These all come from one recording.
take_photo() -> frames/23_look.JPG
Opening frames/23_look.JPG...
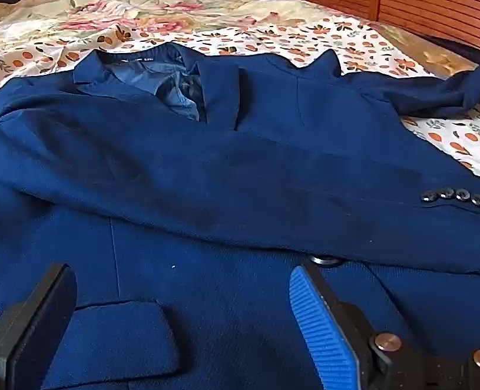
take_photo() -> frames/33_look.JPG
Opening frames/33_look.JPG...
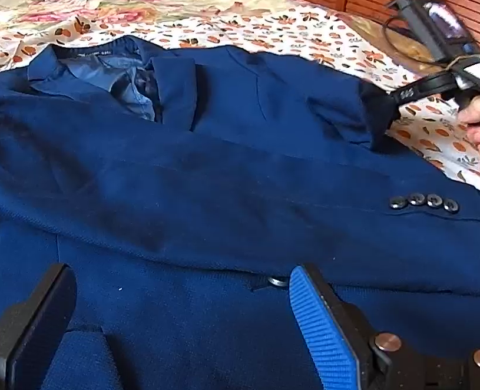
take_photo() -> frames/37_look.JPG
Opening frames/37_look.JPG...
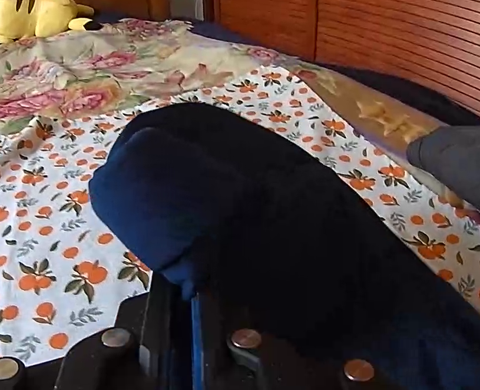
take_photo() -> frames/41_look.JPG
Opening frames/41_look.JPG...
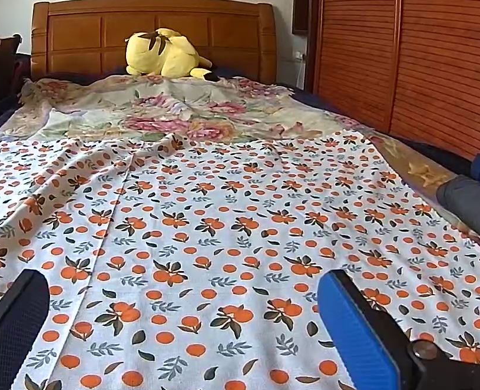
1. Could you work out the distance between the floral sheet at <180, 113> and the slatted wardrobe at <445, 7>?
1.01 metres.
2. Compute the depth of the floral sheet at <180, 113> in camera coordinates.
1.29 metres.
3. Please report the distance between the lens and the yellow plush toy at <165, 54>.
1.65 metres.
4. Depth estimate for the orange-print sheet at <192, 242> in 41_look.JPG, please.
0.55 metres.
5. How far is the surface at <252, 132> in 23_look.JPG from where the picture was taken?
0.34 metres.
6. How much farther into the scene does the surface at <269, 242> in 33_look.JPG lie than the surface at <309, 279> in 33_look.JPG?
0.09 metres.
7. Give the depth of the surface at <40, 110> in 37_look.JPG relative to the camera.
0.74 metres.
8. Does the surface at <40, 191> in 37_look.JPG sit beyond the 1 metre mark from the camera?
Nope.
